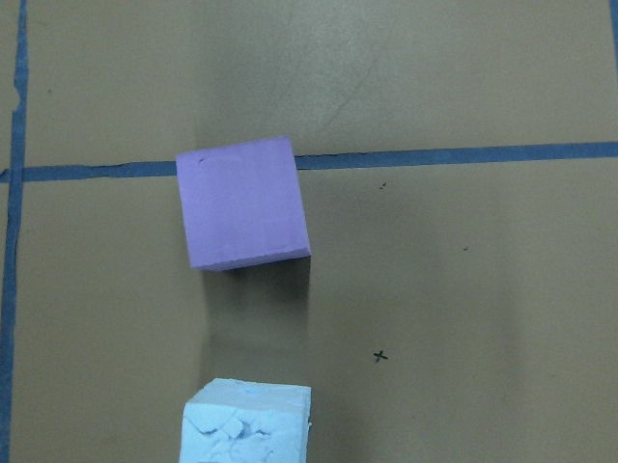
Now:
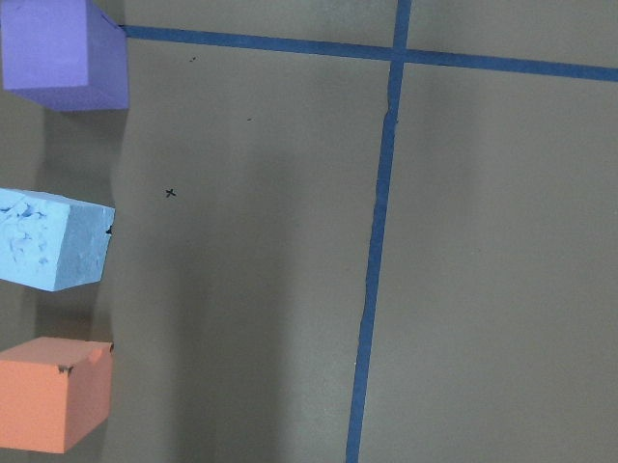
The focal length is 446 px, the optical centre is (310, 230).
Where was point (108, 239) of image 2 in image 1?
[308, 430]
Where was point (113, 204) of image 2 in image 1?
[307, 380]
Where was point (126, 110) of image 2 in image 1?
[308, 258]
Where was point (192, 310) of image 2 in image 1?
out of view
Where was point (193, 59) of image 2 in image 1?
[383, 185]
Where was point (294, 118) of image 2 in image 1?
[521, 240]
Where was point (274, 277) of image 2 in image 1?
[535, 450]
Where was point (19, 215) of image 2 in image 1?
[232, 438]
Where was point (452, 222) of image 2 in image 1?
out of view
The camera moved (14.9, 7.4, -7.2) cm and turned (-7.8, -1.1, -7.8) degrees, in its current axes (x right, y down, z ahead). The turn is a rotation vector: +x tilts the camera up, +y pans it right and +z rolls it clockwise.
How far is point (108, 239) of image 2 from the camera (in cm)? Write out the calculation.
Match in image 1: (308, 430)
Lens distortion: small
With the camera's turn undone = (308, 430) rotated by (7.8, 1.1, 7.8) degrees = (295, 360)
Parallax in x = 295 − 108 = 187 px
Pixels from centre = 295 − 310 = -15 px
Depth = (focal length × move right − pixels from centre × move ahead) ÷ parallax = (446 × 14.9 − (-15) × (-7.2)) ÷ 187 = (6645.4 − 108) ÷ 187 = 6537.4 ÷ 187 = 35.0 cm
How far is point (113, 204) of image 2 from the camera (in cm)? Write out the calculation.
Match in image 1: (307, 380)
Lens distortion: small
With the camera's turn undone = (307, 380) rotated by (7.8, 1.1, 7.8) degrees = (300, 314)
Parallax in x = 300 − 113 = 187 px
Pixels from centre = 300 − 310 = -10 px
Depth = (focal length × move right − pixels from centre × move ahead) ÷ parallax = (446 × 14.9 − (-10) × (-7.2)) ÷ 187 = (6645.4 − 72) ÷ 187 = 6573.4 ÷ 187 = 35.2 cm
